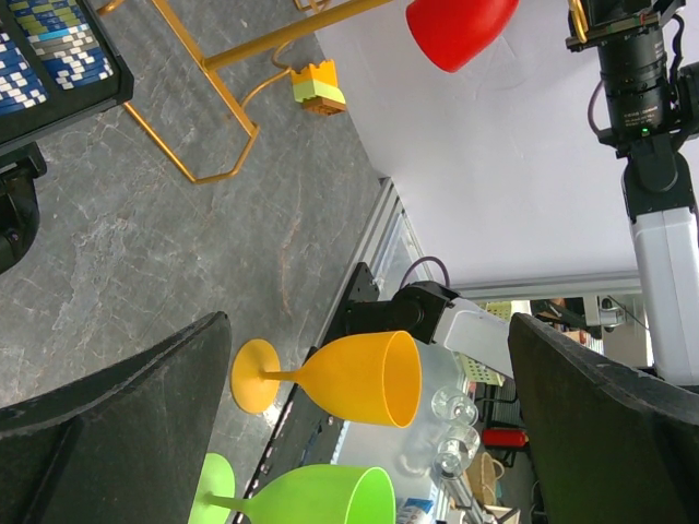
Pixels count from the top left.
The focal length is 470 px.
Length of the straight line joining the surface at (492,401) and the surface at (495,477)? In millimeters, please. about 748 mm
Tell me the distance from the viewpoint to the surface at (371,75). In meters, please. about 0.729 m
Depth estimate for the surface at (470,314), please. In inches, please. about 22.0 in
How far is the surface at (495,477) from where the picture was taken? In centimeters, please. about 331.7 cm
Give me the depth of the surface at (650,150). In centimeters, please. about 44.5 cm
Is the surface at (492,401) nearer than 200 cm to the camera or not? no
